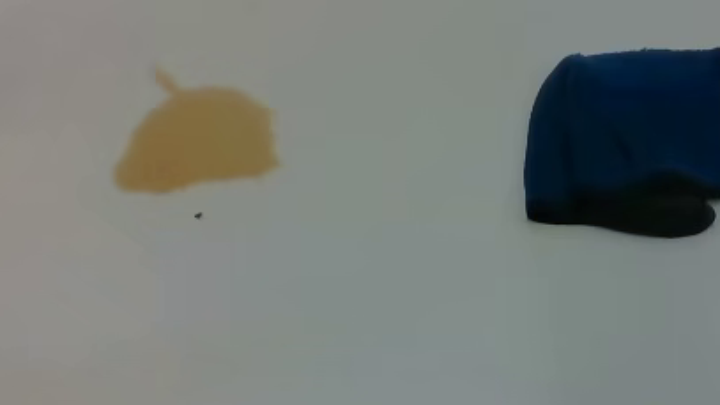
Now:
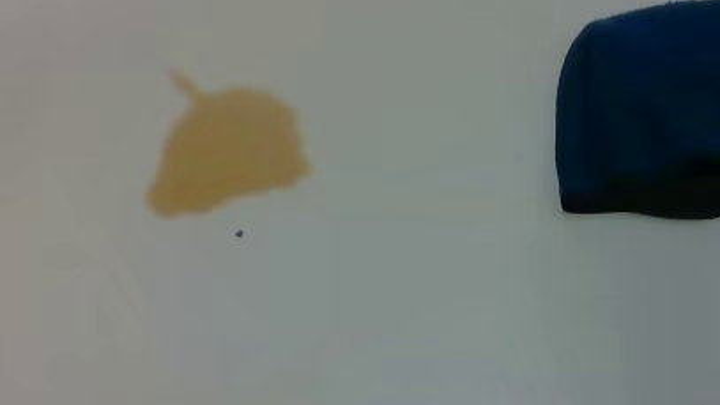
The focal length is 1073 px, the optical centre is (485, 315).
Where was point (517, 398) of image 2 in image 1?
[466, 388]
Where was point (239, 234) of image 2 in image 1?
[199, 216]
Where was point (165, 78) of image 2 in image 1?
[148, 75]
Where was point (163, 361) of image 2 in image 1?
[102, 326]
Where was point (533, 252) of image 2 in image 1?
[495, 254]
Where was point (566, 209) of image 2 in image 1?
[532, 218]
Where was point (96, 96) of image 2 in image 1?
[77, 84]
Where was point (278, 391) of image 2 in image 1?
[218, 363]
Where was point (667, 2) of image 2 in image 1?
[642, 52]
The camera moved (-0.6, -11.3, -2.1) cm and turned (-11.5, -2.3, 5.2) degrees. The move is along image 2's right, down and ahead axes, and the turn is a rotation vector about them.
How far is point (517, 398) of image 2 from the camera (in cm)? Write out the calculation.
Same point in image 1: (466, 388)
Lens distortion: small
Without the rotation = (466, 388) rotated by (11.5, 2.3, -5.2) degrees = (506, 171)
Disparity in y = 171 - 398 = -227 px
Pixels from centre = 171 - 315 = -144 px
Depth = (focal length * move down - pixels from centre * move ahead) / disparity = (1073 * (-11.3) - (-144) * (-2.1)) / (-227) = (-12124.9 - 302.4) / (-227) = -12427.3 / (-227) = 54.7 cm
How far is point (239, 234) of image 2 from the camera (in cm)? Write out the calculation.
Same point in image 1: (199, 216)
Lens distortion: small
Without the rotation = (199, 216) rotated by (11.5, 2.3, -5.2) degrees = (217, 20)
Disparity in y = 20 - 234 = -214 px
Pixels from centre = 20 - 315 = -295 px
Depth = (focal length * move down - pixels from centre * move ahead) / disparity = (1073 * (-11.3) - (-295) * (-2.1)) / (-214) = (-12124.9 - 619.5) / (-214) = -12744.4 / (-214) = 59.6 cm
